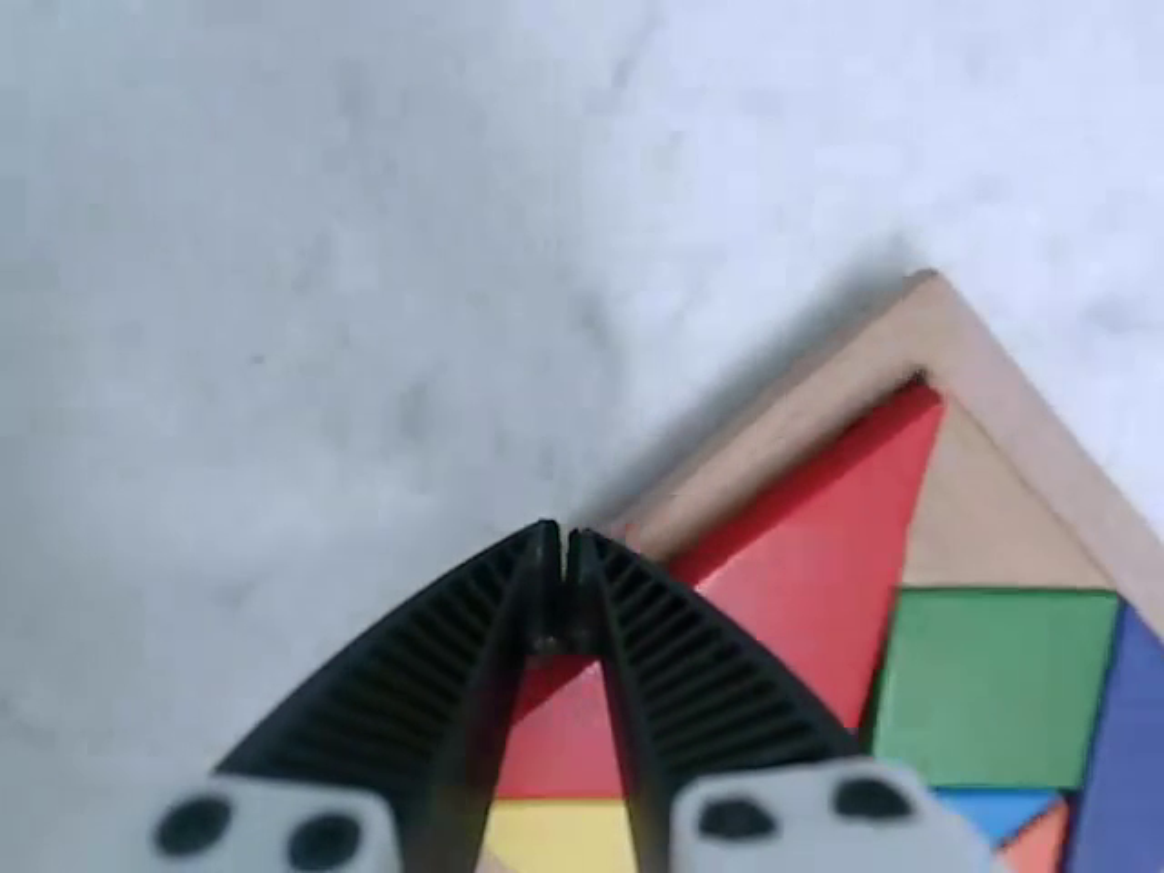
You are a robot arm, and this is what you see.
The green square wider than 2 cm? Reply YES or NO.
YES.

With the wrist camera held in place, toward which side should the red triangle seen at (x=812, y=555) be moved to centre it horizontally in the image?
Left.

Reply with right or left: which side of the red triangle seen at (x=812, y=555) is the green square on in the image?
Right.

Which way does the green square have to go in the picture to reach the tan triangle seen at (x=983, y=528)? Up or down?
Up.

what's the camera-frame offset from the tan triangle seen at (x=983, y=528) to the red triangle seen at (x=812, y=555) (left/right, up/down, forward/back)? Measure in centimeters.
Left: 2.7 cm, down: 0.4 cm, back: 0.1 cm.

